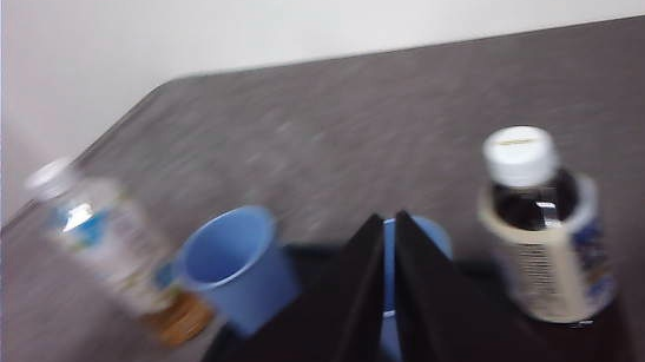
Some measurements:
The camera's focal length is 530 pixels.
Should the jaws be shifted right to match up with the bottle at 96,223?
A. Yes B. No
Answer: B
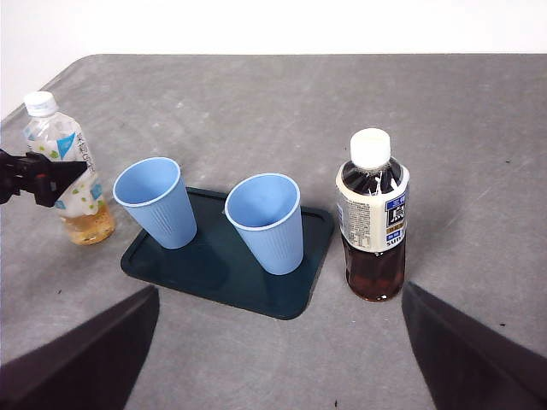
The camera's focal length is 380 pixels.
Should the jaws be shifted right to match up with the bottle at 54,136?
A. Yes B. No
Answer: B
